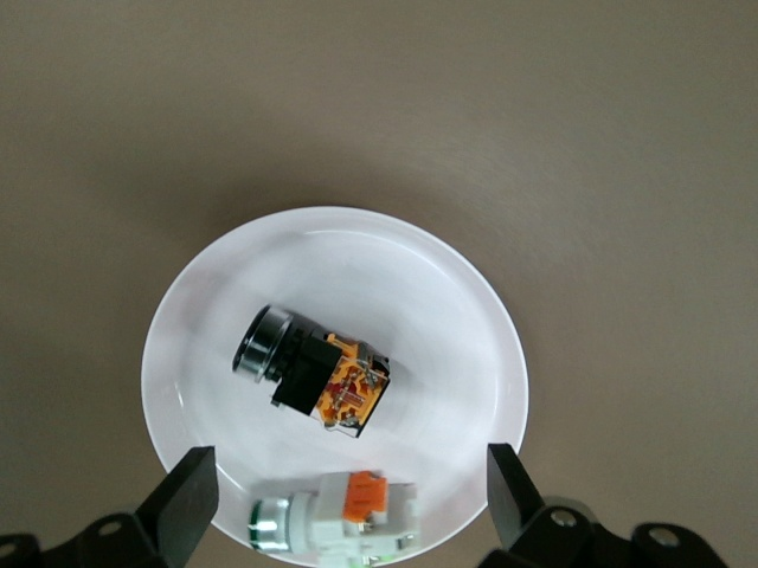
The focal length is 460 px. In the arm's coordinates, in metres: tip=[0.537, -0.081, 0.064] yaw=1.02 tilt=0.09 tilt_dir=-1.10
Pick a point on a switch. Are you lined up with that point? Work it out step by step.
Switch: pixel (314, 375)
Where the gripper would land: (360, 403)
Gap right in the image: about -0.020 m
Gap up in the image: about 0.014 m
Image right, in the arm's axes = (cos(yaw), sin(yaw)) = (cos(1.02), sin(1.02)) = (0.523, 0.852)
Image up, in the arm's axes = (-sin(yaw), cos(yaw)) = (-0.852, 0.523)
Move = gap right * image right + gap up * image up = -0.020 * (0.523, 0.852) + 0.014 * (-0.852, 0.523) = (-0.022, -0.010) m
New position = tip + move = (0.537, -0.081) + (-0.022, -0.010) = (0.515, -0.091) m
Distance to move = sqrt((-0.022)^2 + (-0.010)^2) = 0.024 m
Lined up (within 0.02 m)? 0.024 >= 0.02, so no
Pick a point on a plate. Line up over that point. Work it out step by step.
Plate: pixel (474, 321)
Where the gripper would land: (360, 403)
Gap right in the image: about 0.053 m
Gap up in the image: about 0.030 m
Image right, in the arm's axes = (cos(yaw), sin(yaw)) = (cos(1.02), sin(1.02)) = (0.523, 0.852)
Image up, in the arm's axes = (-sin(yaw), cos(yaw)) = (-0.852, 0.523)
Move = gap right * image right + gap up * image up = 0.053 * (0.523, 0.852) + 0.030 * (-0.852, 0.523) = (0.002, 0.061) m
New position = tip + move = (0.537, -0.081) + (0.002, 0.061) = (0.539, -0.020) m
Distance to move = sqrt(0.002^2 + 0.061^2) = 0.061 m
Already lined up (within 0.02 m)? 0.061 >= 0.02, so no
